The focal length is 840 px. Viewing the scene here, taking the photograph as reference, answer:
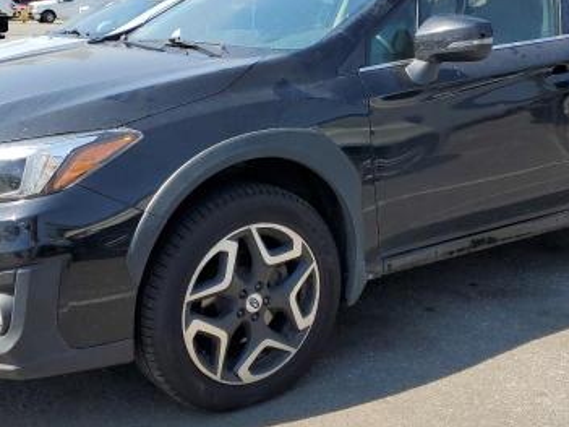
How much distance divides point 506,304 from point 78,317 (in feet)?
7.06

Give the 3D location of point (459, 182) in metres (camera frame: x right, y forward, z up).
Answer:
(0.70, 3.34, 0.12)

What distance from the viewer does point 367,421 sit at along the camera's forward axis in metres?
2.89

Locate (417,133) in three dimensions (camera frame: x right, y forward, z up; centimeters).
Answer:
(50, 317, 30)

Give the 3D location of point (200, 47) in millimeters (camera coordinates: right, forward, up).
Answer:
(-334, 3294, 655)

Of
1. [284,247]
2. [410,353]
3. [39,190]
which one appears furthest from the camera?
[410,353]

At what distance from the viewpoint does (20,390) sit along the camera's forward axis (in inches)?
124

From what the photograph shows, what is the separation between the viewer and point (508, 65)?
346 cm

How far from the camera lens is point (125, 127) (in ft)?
8.54

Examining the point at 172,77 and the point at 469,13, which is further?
the point at 469,13

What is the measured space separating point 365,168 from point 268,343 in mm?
718

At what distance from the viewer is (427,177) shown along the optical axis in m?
3.23

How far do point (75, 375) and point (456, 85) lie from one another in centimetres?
185

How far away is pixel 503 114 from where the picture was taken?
3.44 metres

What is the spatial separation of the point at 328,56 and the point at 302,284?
83 cm

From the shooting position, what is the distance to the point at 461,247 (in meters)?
3.47

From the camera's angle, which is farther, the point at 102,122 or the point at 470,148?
the point at 470,148

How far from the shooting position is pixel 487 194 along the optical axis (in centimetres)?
346

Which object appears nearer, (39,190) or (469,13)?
(39,190)

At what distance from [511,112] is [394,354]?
1104mm

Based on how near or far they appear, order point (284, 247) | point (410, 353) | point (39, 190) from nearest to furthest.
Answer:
point (39, 190)
point (284, 247)
point (410, 353)

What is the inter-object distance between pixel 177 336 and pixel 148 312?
129 millimetres

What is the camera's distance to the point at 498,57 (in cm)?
346
